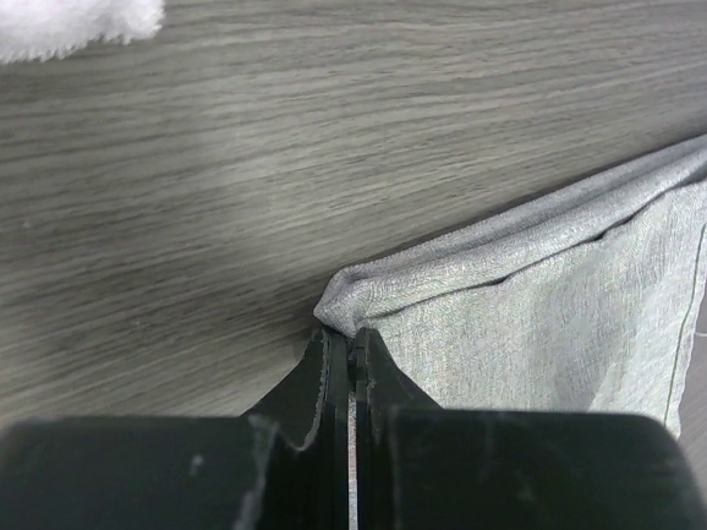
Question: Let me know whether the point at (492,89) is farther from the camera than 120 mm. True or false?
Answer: true

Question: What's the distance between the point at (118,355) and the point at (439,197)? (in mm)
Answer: 108 mm

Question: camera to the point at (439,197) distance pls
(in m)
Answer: 0.162 m

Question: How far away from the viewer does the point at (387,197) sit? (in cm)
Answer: 15.1 cm

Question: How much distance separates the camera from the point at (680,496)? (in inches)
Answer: 1.2 in

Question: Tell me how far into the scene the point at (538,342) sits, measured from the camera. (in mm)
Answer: 211 mm

